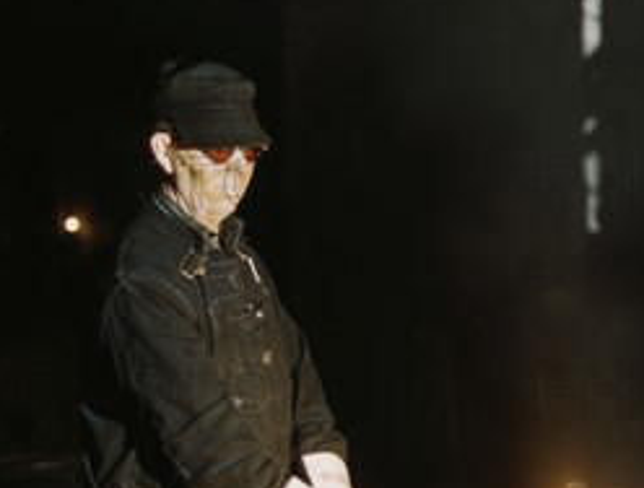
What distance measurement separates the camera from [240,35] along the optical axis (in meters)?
14.8

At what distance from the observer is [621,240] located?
925 inches

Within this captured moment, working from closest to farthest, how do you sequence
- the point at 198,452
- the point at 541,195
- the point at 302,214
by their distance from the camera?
1. the point at 198,452
2. the point at 302,214
3. the point at 541,195

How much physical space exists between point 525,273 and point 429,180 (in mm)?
2307

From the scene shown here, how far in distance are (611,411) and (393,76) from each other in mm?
4269

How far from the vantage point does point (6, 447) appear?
37.4 ft

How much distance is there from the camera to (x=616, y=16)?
76.0ft

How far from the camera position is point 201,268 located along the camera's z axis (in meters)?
4.86

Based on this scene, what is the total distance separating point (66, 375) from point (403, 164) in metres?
5.35

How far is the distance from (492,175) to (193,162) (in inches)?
582

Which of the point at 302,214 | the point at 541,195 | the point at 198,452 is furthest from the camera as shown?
the point at 541,195

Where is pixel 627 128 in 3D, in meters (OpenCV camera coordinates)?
(3.57, -1.35, 22.96)

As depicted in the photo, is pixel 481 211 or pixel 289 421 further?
pixel 481 211

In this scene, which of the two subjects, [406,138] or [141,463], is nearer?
[141,463]

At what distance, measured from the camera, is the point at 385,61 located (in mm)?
17100

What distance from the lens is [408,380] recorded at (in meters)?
17.0

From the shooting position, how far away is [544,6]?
2099cm

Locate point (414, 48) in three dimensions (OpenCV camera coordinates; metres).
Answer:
(0.83, -1.76, 17.58)

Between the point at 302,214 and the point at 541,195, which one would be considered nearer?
the point at 302,214

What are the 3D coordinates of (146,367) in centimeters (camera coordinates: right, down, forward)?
(-42, 30, 464)

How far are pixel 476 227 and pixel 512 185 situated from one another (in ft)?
3.73

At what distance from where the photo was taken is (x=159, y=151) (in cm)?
494

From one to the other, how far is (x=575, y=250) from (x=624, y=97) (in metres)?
2.35
